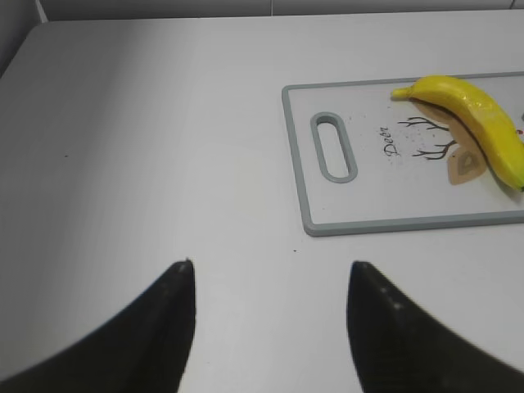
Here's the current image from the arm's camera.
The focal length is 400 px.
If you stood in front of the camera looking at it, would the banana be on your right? no
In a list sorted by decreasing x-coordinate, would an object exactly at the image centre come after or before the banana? after
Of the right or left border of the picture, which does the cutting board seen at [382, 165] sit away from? left
